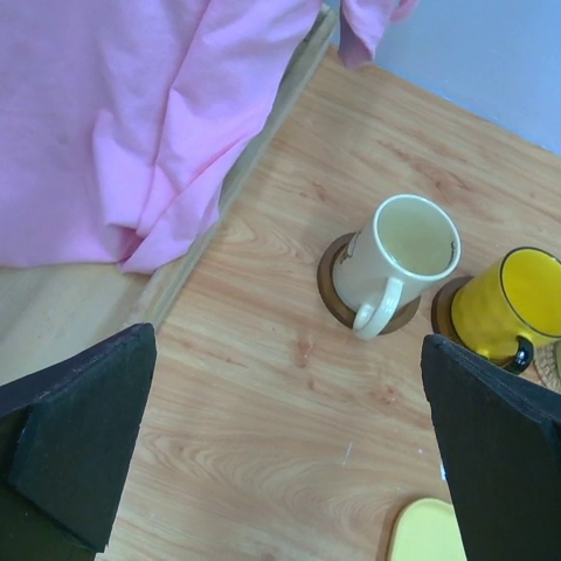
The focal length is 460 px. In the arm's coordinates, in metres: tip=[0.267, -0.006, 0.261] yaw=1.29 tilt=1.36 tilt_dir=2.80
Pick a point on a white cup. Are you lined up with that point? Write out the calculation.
White cup: at (404, 251)
Where the gripper would land if it went straight down: (200, 445)
Gap right in the image ≈ 0.167 m
Gap up in the image ≈ 0.179 m
Image right, in the arm's axes = (cos(yaw), sin(yaw)) = (cos(1.29), sin(1.29)) = (0.277, 0.961)
Image up, in the arm's axes = (-sin(yaw), cos(yaw)) = (-0.961, 0.277)
Move = gap right × image right + gap up × image up = 0.167 × (0.277, 0.961) + 0.179 × (-0.961, 0.277) = (-0.126, 0.210) m
Target = tip + move = (0.267, -0.006) + (-0.126, 0.210) = (0.141, 0.204) m
Length of the move = √((-0.126)² + 0.210²) = 0.245 m
Lined up (within 0.02 m)? 0.245 ≥ 0.02, so no
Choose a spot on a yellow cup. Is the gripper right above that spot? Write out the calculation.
Yellow cup: at (493, 314)
Where the gripper would land if it went straight down: (200, 445)
Gap right in the image ≈ 0.236 m
Gap up in the image ≈ 0.115 m
Image right, in the arm's axes = (cos(yaw), sin(yaw)) = (cos(1.29), sin(1.29)) = (0.277, 0.961)
Image up, in the arm's axes = (-sin(yaw), cos(yaw)) = (-0.961, 0.277)
Move = gap right × image right + gap up × image up = 0.236 × (0.277, 0.961) + 0.115 × (-0.961, 0.277) = (-0.045, 0.259) m
Target = tip + move = (0.267, -0.006) + (-0.045, 0.259) = (0.222, 0.253) m
Length of the move = √((-0.045)² + 0.259²) = 0.263 m
Lined up (within 0.02 m)? 0.263 ≥ 0.02, so no
